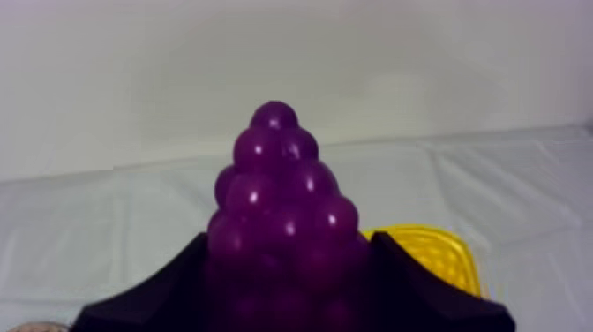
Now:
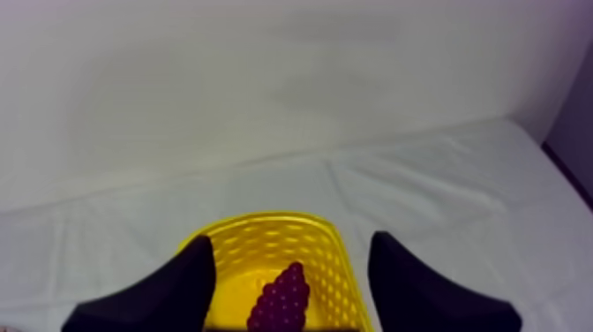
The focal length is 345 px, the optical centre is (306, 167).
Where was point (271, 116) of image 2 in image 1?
[390, 98]
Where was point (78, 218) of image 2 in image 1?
[145, 191]
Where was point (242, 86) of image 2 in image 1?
[371, 63]
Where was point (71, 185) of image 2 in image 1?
[137, 150]
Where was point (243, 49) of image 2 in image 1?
[384, 24]
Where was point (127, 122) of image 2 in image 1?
[224, 87]
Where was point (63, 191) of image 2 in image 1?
[125, 155]
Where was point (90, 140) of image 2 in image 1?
[170, 103]
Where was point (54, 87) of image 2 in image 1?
[131, 39]
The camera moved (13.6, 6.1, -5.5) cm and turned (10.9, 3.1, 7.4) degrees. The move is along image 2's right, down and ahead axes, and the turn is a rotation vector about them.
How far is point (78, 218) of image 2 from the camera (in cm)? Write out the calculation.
Same point in image 1: (145, 191)
Lens distortion: too large to triangulate
Depth by eye ≈ 46.5 cm
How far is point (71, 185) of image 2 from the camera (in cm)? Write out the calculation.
Same point in image 1: (137, 150)
Lens distortion: too large to triangulate
Depth by eye ≈ 48.2 cm
